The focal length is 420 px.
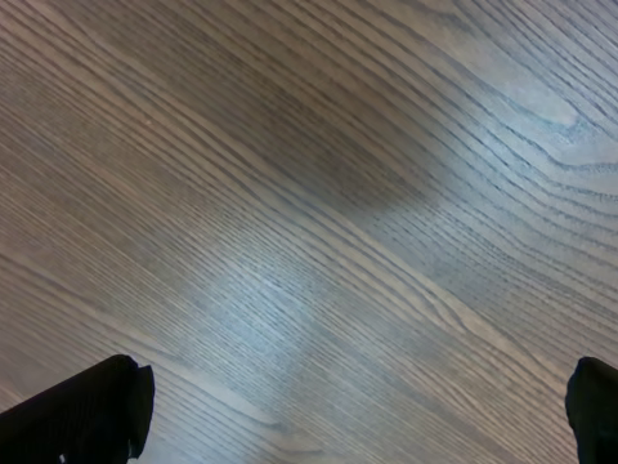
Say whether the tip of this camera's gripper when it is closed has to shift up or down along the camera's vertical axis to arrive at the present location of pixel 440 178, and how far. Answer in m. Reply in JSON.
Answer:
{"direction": "up", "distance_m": 0.065}

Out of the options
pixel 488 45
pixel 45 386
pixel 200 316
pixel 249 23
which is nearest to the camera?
pixel 488 45

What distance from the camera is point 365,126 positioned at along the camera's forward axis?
0.233 m

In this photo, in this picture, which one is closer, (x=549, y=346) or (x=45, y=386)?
(x=549, y=346)

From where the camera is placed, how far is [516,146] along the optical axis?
0.219 meters

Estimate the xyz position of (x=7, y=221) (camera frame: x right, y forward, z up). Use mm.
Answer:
(-207, 304, 7)

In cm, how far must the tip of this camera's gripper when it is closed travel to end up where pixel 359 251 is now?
16.7

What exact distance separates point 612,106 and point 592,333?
13.6cm

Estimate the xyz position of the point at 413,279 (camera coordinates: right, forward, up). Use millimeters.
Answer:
(66, 257, -29)

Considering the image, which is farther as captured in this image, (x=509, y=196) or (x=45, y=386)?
(x=45, y=386)

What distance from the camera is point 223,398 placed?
320 millimetres

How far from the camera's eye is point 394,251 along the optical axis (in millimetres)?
254

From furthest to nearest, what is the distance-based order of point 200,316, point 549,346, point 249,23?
point 200,316, point 549,346, point 249,23

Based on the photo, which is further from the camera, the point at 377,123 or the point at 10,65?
the point at 10,65

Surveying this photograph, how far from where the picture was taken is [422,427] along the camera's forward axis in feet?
0.962

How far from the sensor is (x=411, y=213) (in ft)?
0.800

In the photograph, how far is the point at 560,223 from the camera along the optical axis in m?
0.228

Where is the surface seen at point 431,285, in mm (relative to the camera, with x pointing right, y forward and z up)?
(77, 256, -33)

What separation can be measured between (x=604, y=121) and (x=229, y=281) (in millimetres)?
240

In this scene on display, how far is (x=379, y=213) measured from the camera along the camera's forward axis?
248 mm

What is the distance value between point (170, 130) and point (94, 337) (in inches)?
6.77

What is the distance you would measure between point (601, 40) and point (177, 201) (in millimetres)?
253

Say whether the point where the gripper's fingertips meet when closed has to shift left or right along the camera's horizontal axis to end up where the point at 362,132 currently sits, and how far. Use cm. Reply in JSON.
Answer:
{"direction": "right", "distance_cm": 2.3}

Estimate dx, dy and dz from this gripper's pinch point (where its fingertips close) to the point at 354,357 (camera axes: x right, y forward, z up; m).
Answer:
(0.024, 0.190, -0.052)

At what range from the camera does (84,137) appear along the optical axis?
270mm

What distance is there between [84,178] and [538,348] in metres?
0.312

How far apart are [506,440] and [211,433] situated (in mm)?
222
